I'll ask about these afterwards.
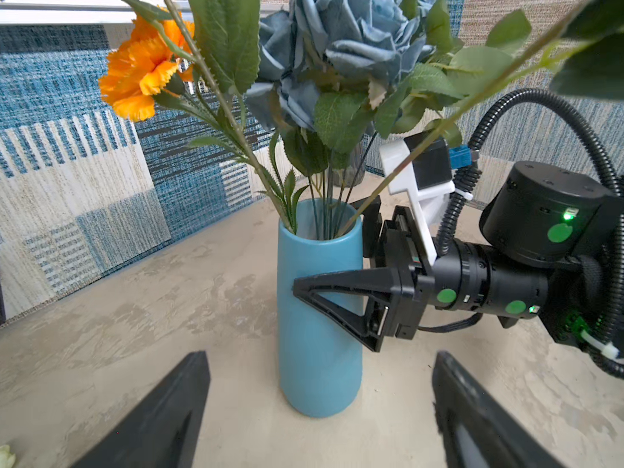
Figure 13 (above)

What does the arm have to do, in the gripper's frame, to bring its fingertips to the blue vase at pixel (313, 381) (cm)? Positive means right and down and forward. -0.2, 19.2, 12.2
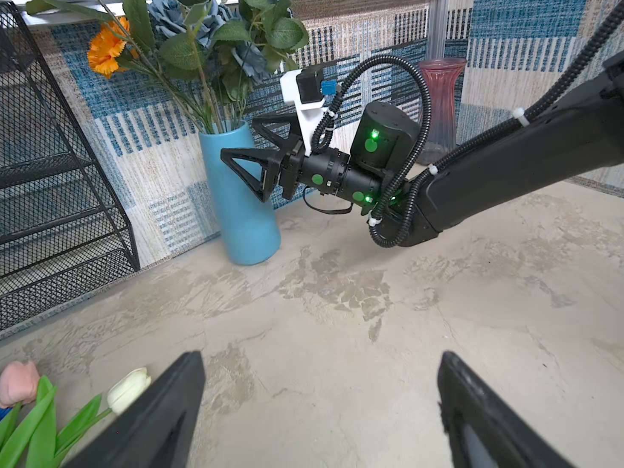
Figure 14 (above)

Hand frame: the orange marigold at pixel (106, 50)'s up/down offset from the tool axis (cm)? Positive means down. -8.7
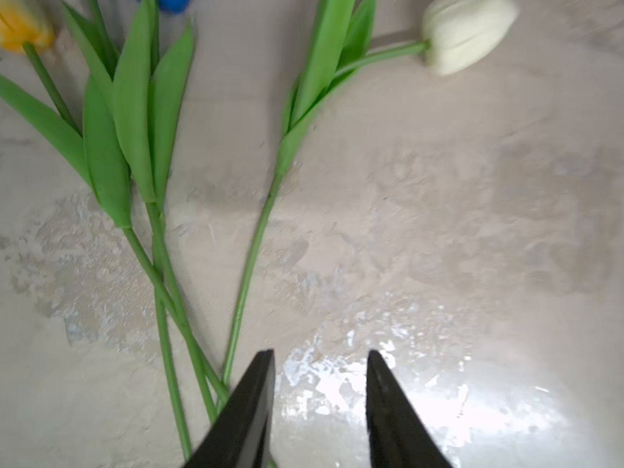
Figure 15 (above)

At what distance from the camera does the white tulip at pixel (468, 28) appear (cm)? 14.2
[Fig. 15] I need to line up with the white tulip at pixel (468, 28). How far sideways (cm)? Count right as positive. 7.8
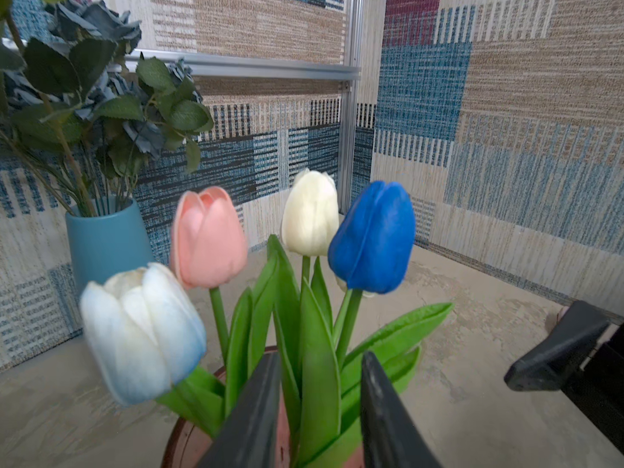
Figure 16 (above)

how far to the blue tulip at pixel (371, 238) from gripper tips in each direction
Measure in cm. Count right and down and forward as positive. 2.2, -2.6, 3.2
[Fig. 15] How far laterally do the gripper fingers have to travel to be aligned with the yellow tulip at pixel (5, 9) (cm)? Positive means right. -17.1
